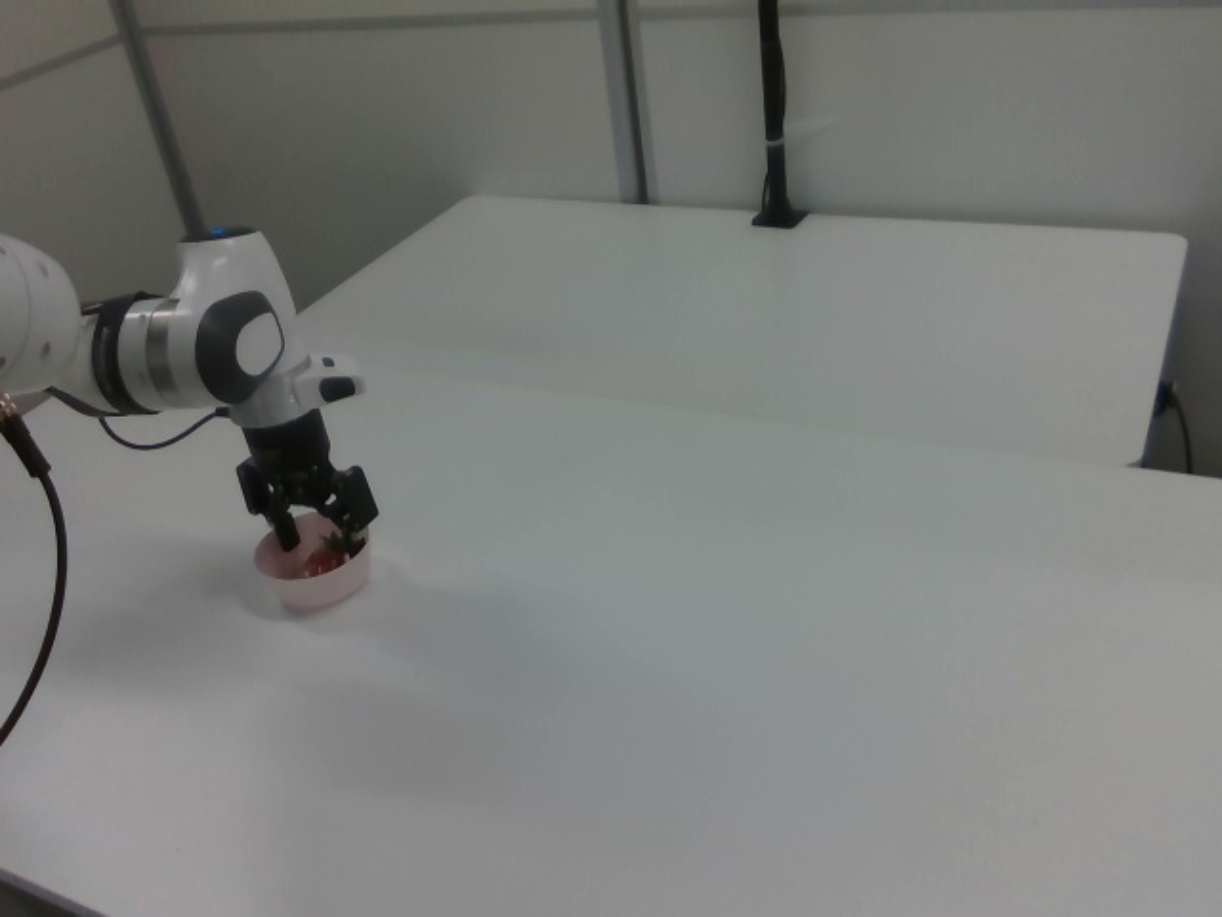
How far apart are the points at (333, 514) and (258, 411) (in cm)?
13.3
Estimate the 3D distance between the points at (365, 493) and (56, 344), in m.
0.418
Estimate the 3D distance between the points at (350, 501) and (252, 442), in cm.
10.7
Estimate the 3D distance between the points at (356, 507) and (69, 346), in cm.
39.4
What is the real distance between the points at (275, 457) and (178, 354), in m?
0.182
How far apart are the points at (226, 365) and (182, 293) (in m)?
0.077
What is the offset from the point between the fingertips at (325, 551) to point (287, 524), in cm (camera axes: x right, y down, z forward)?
-4.2, -2.7, 0.7
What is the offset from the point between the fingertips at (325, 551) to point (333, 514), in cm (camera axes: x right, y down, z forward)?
2.2, -4.0, -5.7
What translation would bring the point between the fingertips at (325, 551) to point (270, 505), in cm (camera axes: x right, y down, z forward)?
-5.0, -4.9, -2.7
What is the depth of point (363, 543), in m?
1.173
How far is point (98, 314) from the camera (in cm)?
98.2
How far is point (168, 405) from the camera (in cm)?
98.8
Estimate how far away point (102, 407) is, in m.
0.999
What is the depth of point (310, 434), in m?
1.115
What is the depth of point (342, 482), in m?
1.118
